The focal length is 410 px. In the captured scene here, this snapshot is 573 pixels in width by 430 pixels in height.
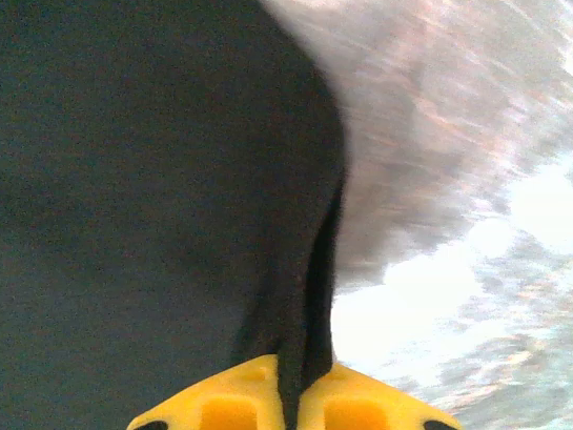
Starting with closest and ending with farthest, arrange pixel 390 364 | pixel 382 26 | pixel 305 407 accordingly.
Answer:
pixel 305 407
pixel 382 26
pixel 390 364

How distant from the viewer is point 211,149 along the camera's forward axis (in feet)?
0.328

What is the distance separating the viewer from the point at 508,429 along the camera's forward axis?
118 millimetres

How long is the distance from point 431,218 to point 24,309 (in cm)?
11.9

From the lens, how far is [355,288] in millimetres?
110

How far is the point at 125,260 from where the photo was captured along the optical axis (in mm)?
113

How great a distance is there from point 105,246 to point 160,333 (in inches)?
1.19

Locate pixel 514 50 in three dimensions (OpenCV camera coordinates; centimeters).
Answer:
(4.8, -3.4, 8.5)

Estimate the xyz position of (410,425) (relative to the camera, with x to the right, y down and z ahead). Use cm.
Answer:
(1.9, 3.2, 6.1)

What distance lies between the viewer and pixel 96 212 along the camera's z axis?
0.358ft

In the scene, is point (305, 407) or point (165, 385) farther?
point (165, 385)

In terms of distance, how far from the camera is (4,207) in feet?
0.361

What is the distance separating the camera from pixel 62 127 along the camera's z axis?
10.2 centimetres

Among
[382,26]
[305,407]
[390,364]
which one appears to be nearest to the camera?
[305,407]

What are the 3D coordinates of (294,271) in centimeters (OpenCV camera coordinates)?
(0.2, 1.5, 10.7)

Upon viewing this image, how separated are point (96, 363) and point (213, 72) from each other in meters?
0.095

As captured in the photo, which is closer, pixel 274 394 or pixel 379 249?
pixel 274 394

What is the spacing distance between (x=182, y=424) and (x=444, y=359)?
0.260 feet

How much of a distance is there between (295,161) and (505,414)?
0.314 ft

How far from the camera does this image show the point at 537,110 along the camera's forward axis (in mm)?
88

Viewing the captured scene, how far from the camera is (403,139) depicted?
9.4 centimetres

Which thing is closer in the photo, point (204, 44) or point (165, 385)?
point (204, 44)

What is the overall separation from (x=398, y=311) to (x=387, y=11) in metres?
0.074
